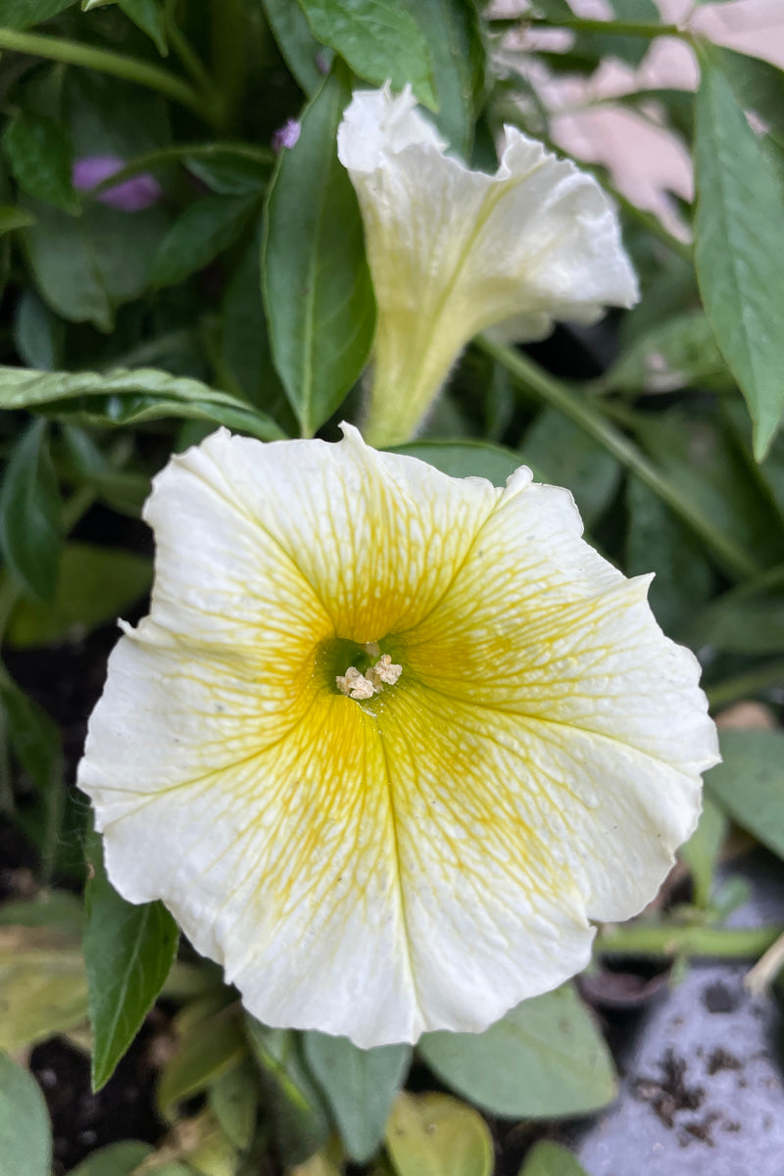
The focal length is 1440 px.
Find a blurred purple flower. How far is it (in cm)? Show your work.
Position in the image: (123, 190)
Edge pixels: (74, 166), (158, 200)
Span in the image = sqrt((158 - 74)^2 + (200 - 166)^2) = 91 px
Real span ≈ 1.4 cm
Depth = focal length * real span / span in the image = 1440 * 1.4 / 91 = 22.2 cm
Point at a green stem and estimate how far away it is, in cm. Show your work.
Position in the image: (618, 451)
Edge pixels: (479, 335), (755, 570)
Span in the image = sqrt((755 - 479)^2 + (570 - 335)^2) = 362 px
Real span ≈ 6.6 cm
Depth = focal length * real span / span in the image = 1440 * 6.6 / 362 = 26.3 cm
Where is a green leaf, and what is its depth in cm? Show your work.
Position in the image: (316, 269)
Edge pixels: (316, 427), (325, 81)
Span in the image = sqrt((325 - 316)^2 + (427 - 81)^2) = 346 px
Real span ≈ 4.6 cm
Depth = focal length * real span / span in the image = 1440 * 4.6 / 346 = 19.1 cm
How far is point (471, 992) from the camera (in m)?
0.17
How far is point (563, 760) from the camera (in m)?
0.17
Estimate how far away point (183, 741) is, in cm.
16.0
